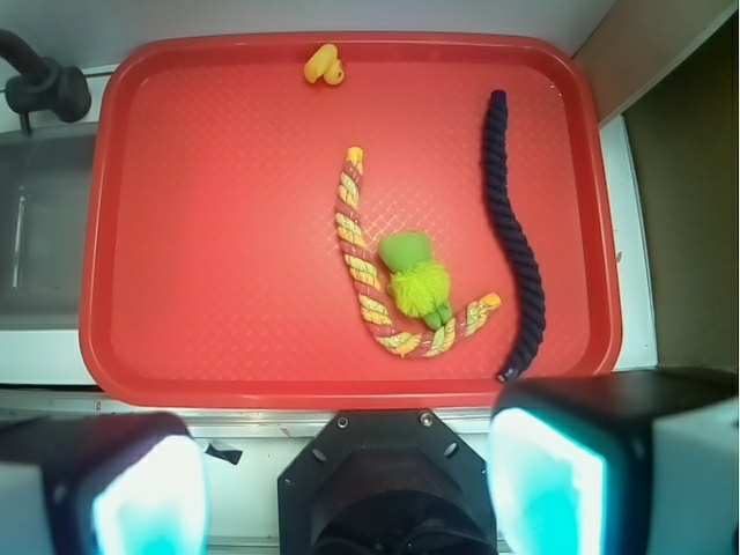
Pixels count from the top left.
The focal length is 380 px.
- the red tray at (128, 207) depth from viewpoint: 299 millimeters
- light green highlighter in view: 0
